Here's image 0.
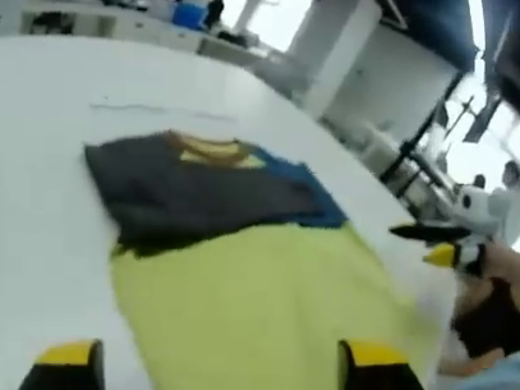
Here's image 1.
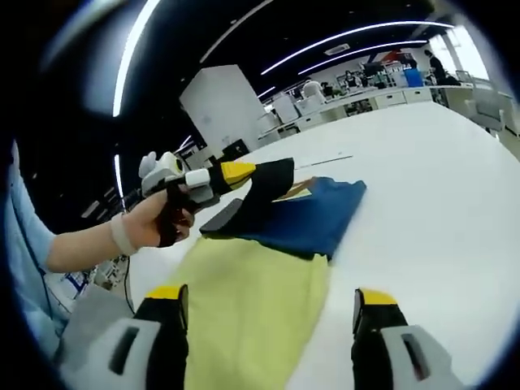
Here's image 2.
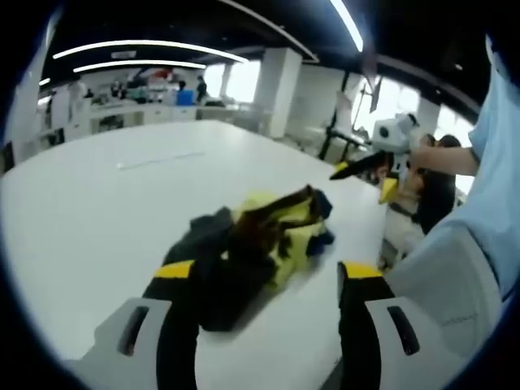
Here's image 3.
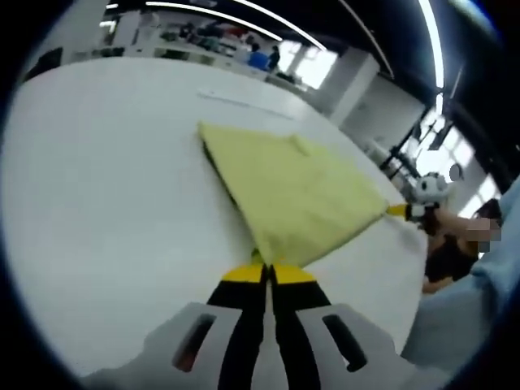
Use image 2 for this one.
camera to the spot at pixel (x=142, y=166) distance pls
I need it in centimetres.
37.9 cm.
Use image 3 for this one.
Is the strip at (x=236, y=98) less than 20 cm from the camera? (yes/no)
No.
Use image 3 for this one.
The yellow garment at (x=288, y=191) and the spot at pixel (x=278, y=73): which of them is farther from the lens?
The spot at pixel (x=278, y=73).
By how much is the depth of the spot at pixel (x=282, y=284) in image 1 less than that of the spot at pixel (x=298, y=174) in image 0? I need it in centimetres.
27.4 cm.
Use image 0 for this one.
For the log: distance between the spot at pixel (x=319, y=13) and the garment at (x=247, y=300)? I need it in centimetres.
506.3 cm.
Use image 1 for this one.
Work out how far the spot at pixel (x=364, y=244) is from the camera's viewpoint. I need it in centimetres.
17.1 cm.
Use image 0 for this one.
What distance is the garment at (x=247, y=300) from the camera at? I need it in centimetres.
21.4 cm.
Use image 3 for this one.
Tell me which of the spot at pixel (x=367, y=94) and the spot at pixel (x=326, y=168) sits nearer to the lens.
The spot at pixel (x=326, y=168).
